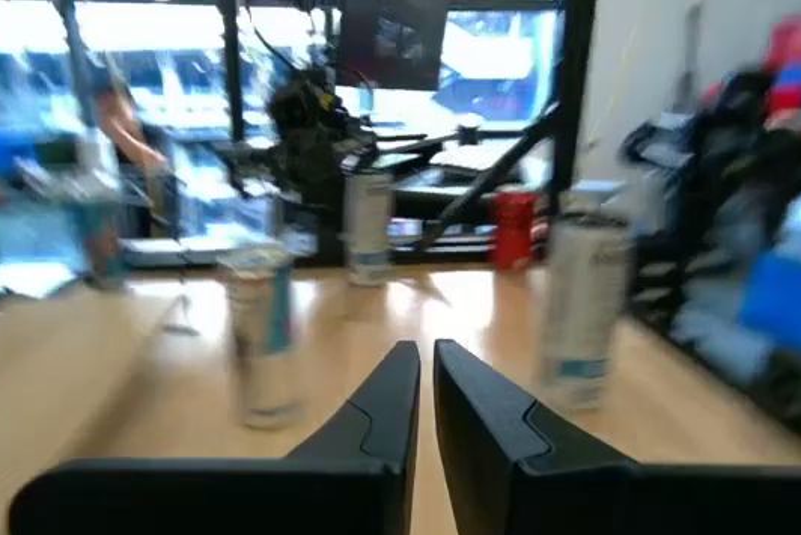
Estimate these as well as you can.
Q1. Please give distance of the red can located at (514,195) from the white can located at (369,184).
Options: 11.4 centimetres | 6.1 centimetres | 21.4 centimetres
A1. 21.4 centimetres

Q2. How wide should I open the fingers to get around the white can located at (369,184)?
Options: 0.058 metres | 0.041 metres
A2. 0.058 metres

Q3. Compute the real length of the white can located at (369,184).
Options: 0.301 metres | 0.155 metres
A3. 0.155 metres

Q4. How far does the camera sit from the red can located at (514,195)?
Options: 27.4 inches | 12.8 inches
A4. 27.4 inches

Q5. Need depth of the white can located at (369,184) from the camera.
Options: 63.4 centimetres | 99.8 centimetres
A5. 63.4 centimetres

